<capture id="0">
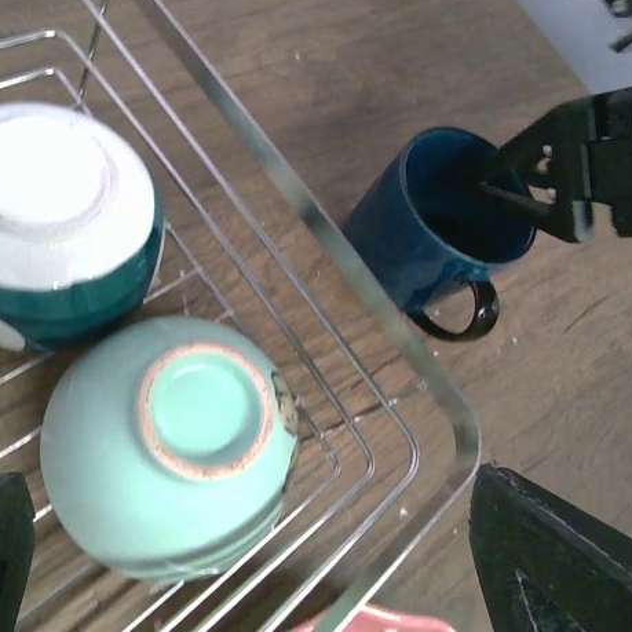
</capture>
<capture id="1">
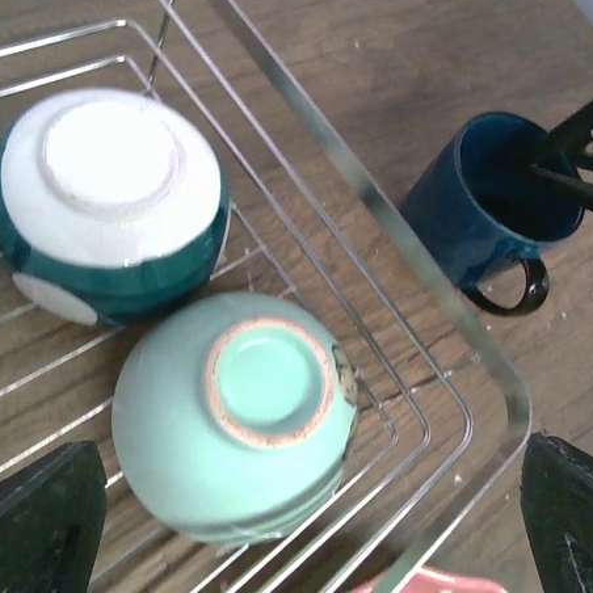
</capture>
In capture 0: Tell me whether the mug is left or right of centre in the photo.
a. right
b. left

a

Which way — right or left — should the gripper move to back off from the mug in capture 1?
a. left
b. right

a

